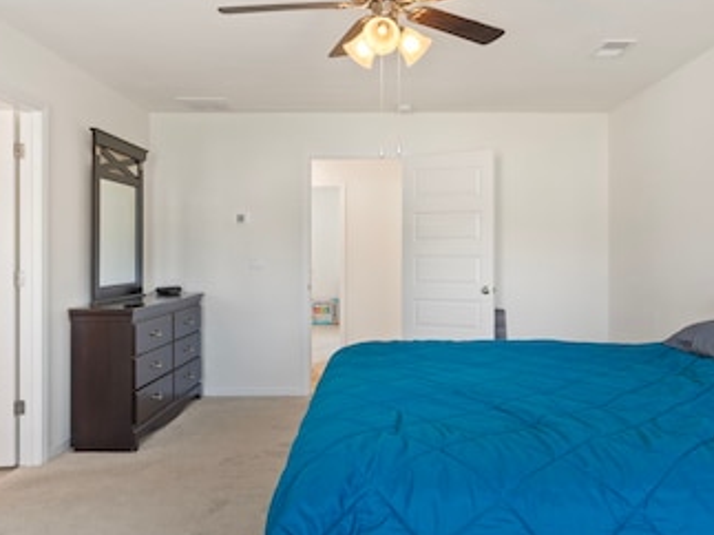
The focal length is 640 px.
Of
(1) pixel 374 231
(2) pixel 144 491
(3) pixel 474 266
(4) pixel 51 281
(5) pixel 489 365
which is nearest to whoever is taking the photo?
(5) pixel 489 365

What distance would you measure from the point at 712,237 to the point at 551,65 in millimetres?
1423

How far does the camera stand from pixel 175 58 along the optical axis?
392cm

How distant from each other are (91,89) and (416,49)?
8.98 ft

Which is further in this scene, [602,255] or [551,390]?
[602,255]

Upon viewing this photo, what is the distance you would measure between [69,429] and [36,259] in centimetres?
111

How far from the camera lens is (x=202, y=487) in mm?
3289

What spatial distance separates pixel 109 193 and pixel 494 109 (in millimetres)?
3013

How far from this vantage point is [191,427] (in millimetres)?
4460

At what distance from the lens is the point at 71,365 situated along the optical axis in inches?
158

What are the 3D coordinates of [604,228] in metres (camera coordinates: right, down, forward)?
(2.09, -0.32, 5.34)

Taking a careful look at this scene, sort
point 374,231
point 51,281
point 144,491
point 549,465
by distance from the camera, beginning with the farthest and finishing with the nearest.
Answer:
1. point 374,231
2. point 51,281
3. point 144,491
4. point 549,465

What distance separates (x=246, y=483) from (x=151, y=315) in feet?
4.73

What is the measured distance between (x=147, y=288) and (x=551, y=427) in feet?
14.4

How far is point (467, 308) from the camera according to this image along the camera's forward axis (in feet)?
16.8

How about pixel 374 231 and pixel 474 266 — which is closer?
pixel 474 266

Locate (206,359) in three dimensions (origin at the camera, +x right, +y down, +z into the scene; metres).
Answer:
(-1.27, 0.79, 5.49)

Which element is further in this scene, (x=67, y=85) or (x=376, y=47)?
(x=67, y=85)

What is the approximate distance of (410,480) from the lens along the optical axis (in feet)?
4.41

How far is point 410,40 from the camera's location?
2449 mm

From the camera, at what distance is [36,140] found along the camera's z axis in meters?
3.69

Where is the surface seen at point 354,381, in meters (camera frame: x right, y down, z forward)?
(0.00, 0.40, 2.22)

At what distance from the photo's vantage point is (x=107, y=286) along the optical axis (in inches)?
174
